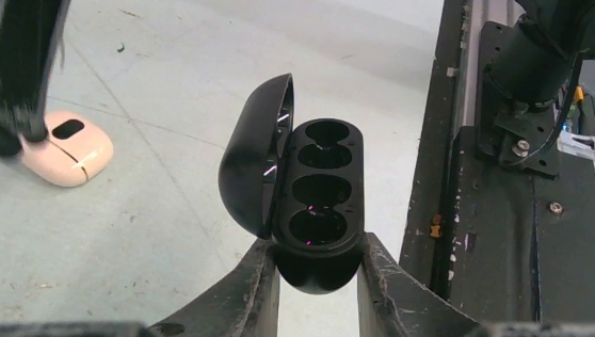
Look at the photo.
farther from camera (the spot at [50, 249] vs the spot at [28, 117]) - The spot at [50, 249].
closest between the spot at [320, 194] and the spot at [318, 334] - The spot at [320, 194].
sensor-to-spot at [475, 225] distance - 317 mm.
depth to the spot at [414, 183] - 346 mm.
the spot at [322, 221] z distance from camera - 121 mm.
